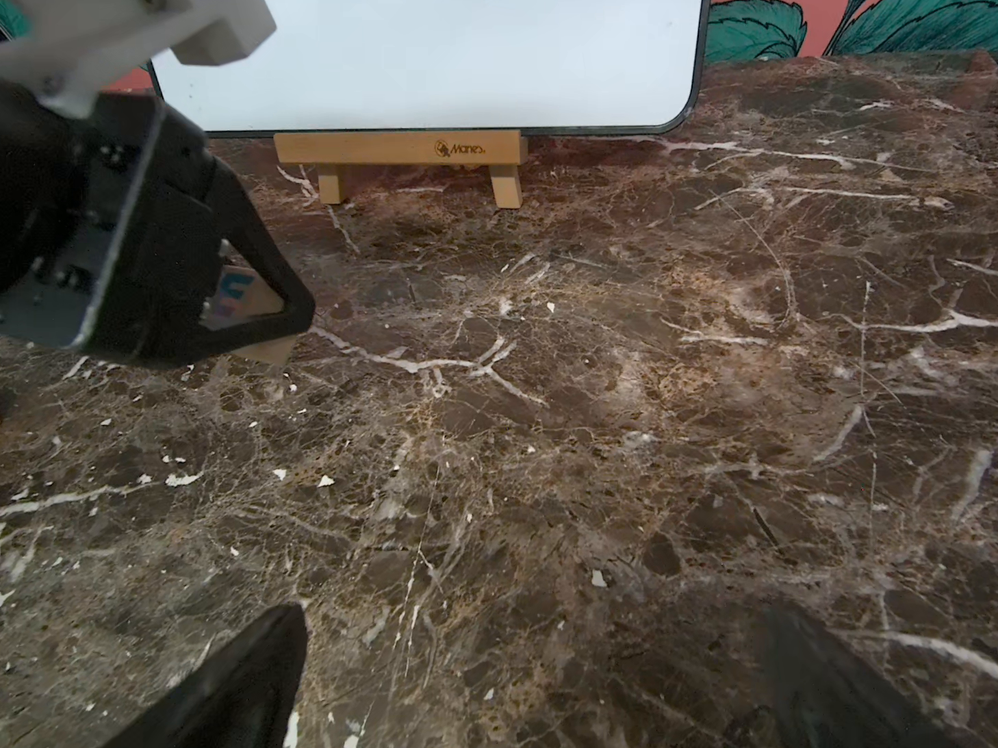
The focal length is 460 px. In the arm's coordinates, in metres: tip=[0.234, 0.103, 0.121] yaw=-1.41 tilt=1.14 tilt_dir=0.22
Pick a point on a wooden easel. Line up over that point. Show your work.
Wooden easel: at (498, 150)
Going straight down, the gripper lands at: (568, 686)
Error right in the image ≈ -0.034 m
Error up in the image ≈ 0.286 m
Image right, in the arm's axes = (cos(yaw), sin(yaw)) = (cos(-1.41), sin(-1.41)) = (0.160, -0.987)
Image up, in the arm's axes = (-sin(yaw), cos(yaw)) = (0.987, 0.160)
Move = error right · image right + error up · image up = -0.034 · (0.160, -0.987) + 0.286 · (0.987, 0.160) = (0.277, 0.079) m
Goal = tip + move = (0.234, 0.103) + (0.277, 0.079) = (0.511, 0.182) m
Length of the move = √(0.277² + 0.079²) = 0.288 m
Lined up already (within 0.02 m)? 0.288 ≥ 0.02, so no
